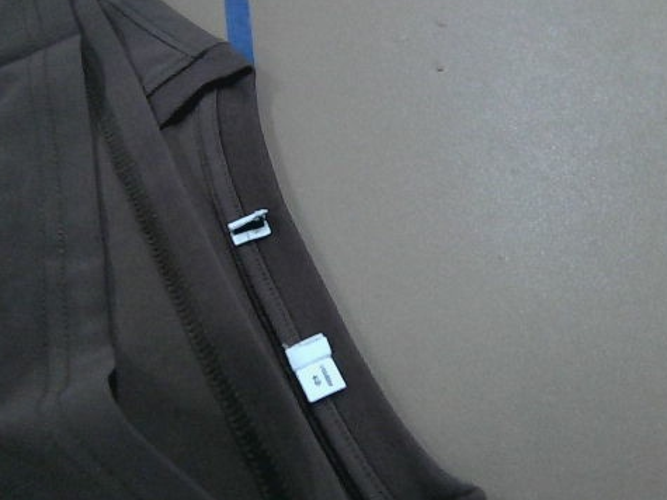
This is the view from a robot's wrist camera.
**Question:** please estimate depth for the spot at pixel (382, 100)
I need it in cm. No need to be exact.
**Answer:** 24

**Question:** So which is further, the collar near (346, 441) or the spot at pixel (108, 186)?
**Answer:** spot at pixel (108, 186)

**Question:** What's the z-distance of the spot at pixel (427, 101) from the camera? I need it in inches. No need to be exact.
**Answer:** 9

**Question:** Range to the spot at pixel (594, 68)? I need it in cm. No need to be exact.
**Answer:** 23

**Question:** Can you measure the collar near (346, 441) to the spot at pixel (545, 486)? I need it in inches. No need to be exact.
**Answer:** 2

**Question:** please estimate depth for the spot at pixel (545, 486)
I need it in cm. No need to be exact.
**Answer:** 18

